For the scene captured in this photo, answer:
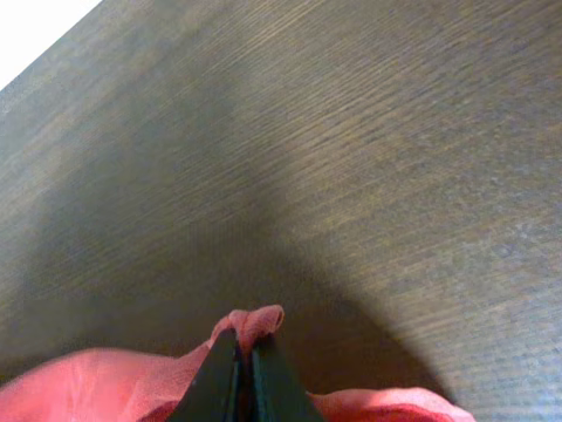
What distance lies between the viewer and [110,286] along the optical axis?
286 millimetres

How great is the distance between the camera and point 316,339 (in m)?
0.224

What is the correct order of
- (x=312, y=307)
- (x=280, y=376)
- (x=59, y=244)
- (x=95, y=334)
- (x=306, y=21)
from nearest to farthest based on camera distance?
(x=280, y=376) → (x=312, y=307) → (x=306, y=21) → (x=95, y=334) → (x=59, y=244)

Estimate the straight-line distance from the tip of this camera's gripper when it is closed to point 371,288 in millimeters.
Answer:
137

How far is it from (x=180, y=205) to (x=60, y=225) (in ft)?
0.426

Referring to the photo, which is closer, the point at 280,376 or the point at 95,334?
the point at 280,376

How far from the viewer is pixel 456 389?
19.7 centimetres

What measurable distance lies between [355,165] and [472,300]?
94 millimetres

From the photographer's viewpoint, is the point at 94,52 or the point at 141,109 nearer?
the point at 141,109

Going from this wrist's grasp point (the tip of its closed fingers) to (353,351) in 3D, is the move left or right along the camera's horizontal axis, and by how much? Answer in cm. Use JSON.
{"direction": "right", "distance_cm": 4.9}

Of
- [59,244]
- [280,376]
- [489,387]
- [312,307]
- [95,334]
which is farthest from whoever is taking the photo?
[59,244]

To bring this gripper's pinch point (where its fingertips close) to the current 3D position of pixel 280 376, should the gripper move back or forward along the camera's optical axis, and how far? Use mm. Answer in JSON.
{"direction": "back", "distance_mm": 27}

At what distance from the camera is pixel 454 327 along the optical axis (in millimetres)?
201

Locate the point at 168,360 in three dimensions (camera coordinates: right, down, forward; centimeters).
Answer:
(-7.8, 10.4, 25.7)

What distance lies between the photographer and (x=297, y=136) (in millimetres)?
246

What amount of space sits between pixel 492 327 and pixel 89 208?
292mm

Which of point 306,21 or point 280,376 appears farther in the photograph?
point 306,21

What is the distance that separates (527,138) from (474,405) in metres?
0.134

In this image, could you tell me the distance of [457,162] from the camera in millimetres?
211

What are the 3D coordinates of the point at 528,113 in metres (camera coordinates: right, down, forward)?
(0.124, -0.049, 0.202)

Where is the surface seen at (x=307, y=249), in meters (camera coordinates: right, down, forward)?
(0.016, 0.023, 0.234)

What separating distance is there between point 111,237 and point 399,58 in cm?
24.1

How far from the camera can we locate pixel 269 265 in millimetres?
241

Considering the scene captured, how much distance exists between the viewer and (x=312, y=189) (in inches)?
9.37

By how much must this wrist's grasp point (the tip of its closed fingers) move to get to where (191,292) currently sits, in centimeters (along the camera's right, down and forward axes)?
(-5.3, 2.2, 16.5)

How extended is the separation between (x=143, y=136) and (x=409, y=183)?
20.1 cm

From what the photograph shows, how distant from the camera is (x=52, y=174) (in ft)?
1.081
